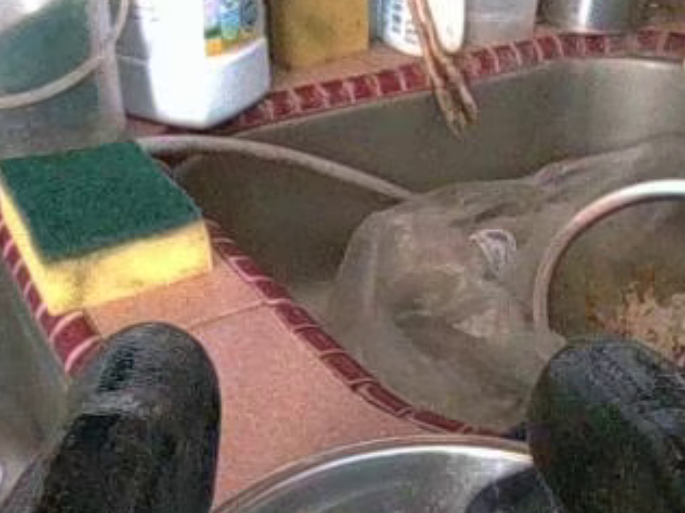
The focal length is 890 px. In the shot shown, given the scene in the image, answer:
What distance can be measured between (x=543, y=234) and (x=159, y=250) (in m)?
0.29

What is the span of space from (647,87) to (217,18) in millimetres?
325

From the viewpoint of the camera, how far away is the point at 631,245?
0.57m

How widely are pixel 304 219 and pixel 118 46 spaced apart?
0.480ft

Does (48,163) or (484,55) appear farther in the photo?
(484,55)

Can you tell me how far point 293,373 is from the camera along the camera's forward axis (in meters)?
0.30

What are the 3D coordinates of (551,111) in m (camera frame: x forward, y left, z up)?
(0.640, -0.150, 0.104)

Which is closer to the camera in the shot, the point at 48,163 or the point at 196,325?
the point at 196,325

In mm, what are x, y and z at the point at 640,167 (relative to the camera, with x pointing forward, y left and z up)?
(608, -204, 60)

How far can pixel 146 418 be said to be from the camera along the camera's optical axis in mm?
80

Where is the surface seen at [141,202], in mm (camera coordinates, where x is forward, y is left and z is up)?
(359, 82, 22)

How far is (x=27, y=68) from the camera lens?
15.99 inches

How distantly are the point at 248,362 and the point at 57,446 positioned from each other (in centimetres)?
23.2

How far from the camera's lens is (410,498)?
22.6cm

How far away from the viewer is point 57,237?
338 mm

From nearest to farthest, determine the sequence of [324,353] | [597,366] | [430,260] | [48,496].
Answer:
[48,496], [597,366], [324,353], [430,260]

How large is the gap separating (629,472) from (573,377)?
2.2 centimetres

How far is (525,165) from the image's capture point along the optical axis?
2.108ft

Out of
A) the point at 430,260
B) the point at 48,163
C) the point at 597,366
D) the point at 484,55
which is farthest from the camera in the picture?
the point at 484,55

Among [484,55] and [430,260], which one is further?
[484,55]

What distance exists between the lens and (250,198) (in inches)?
19.96

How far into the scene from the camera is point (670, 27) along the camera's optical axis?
65.4cm

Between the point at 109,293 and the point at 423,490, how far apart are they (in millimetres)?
167
